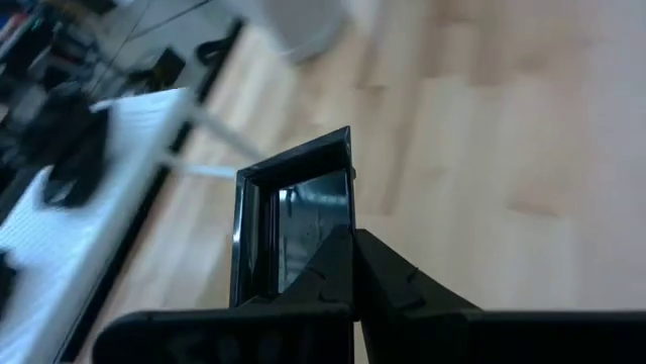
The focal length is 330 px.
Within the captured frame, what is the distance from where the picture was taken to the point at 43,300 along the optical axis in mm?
224

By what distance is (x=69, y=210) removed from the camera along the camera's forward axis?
10.87 inches

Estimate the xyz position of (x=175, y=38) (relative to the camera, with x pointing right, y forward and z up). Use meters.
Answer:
(-1.502, 3.231, 1.456)

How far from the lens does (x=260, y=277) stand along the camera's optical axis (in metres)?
0.13

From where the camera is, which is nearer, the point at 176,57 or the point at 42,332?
the point at 42,332

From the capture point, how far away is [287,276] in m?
0.13

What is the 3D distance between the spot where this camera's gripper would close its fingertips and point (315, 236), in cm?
2.3

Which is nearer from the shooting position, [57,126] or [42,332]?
[42,332]

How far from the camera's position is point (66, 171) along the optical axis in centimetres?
26.4

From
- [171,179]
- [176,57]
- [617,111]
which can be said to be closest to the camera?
[617,111]

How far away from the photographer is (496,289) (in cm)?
22.0

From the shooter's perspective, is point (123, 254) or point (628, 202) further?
point (123, 254)

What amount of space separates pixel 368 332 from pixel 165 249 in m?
0.43

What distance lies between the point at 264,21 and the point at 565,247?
0.41 m

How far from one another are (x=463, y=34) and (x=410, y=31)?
68mm

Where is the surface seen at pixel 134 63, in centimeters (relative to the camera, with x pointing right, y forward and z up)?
(-194.4, 329.3, 123.9)

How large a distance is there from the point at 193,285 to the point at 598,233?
382 mm

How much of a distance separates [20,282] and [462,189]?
1.195ft

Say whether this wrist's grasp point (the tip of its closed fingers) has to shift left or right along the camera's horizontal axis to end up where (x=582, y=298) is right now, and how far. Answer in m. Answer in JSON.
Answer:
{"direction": "right", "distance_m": 0.145}

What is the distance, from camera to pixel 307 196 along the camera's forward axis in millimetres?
137

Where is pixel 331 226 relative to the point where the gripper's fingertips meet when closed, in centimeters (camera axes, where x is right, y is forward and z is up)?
(-0.8, 1.6, 0.3)

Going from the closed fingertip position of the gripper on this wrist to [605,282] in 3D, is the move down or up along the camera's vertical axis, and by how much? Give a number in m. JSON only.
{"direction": "down", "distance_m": 0.039}

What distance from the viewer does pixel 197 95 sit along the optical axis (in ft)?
1.91

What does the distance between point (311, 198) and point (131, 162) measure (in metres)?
0.19

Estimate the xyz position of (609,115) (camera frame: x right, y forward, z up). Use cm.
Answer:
(20.4, 23.3, 5.0)

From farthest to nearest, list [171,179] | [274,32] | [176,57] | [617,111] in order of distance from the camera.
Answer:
[176,57] > [171,179] > [274,32] > [617,111]

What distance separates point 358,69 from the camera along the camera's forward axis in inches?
15.86
